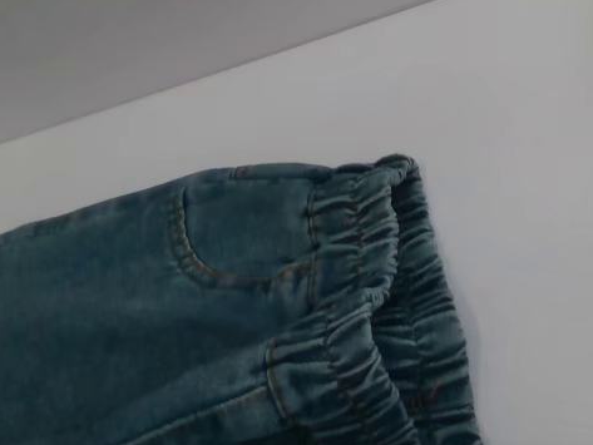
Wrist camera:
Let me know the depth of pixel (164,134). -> approximately 462 millimeters
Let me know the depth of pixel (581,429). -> approximately 269 millimeters
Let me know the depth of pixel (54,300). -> approximately 414 millimeters
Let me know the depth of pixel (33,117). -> approximately 506 millimeters
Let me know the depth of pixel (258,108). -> approximately 440 millimeters
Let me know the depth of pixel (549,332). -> approximately 292 millimeters
